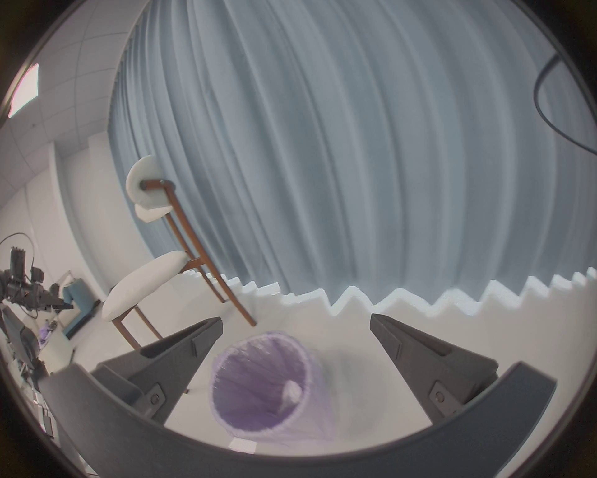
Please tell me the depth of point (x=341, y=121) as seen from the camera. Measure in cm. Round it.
34 cm.
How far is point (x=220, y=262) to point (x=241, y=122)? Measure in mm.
820 mm.
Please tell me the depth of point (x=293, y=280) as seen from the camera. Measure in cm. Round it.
72 cm.
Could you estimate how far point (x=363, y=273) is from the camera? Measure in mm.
564 mm.
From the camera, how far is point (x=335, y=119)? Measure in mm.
358 mm.
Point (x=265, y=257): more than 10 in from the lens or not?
Yes.
